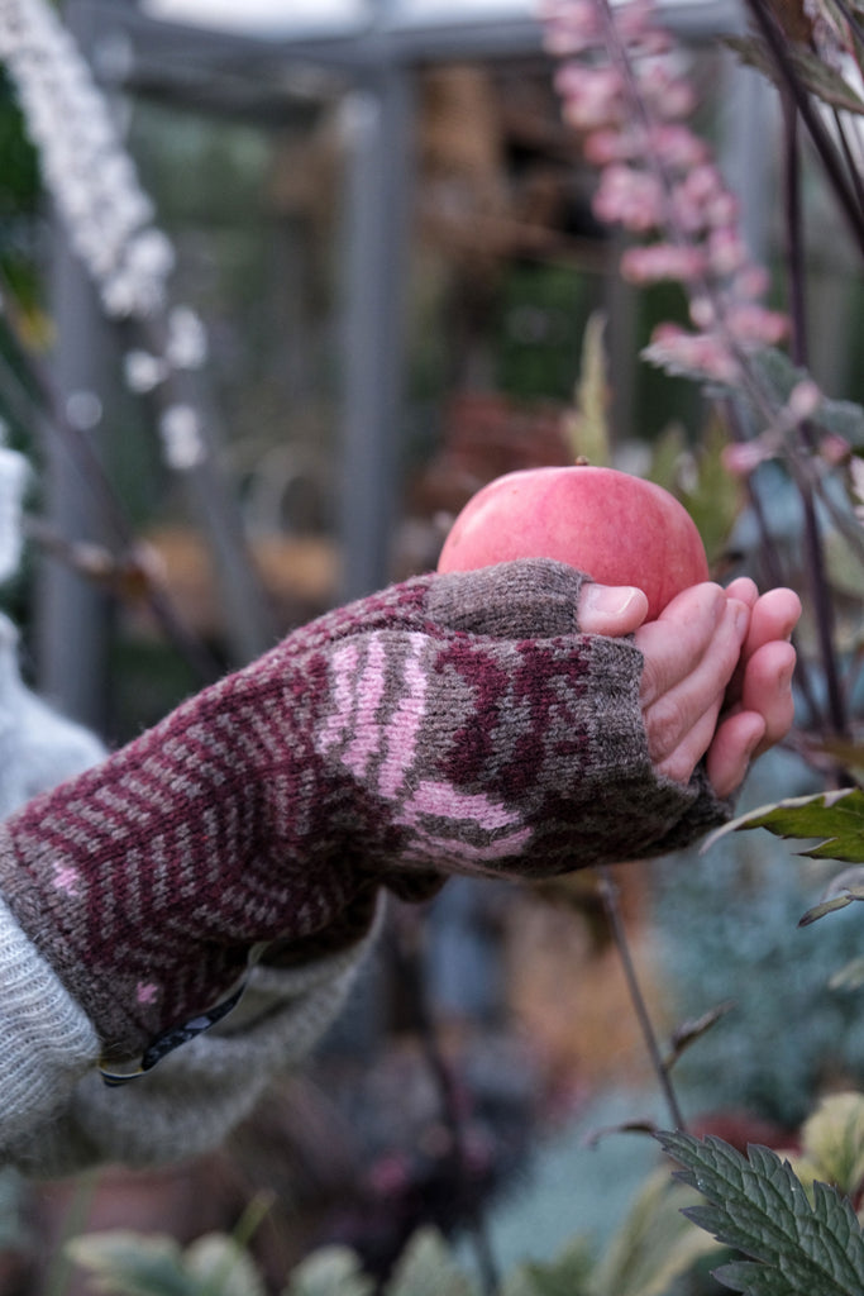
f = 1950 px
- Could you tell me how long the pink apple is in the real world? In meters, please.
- 0.07 m end to end.
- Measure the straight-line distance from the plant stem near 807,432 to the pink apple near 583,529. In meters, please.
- Estimated: 0.12 m.
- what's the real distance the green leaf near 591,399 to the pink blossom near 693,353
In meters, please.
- Roughly 0.04 m.
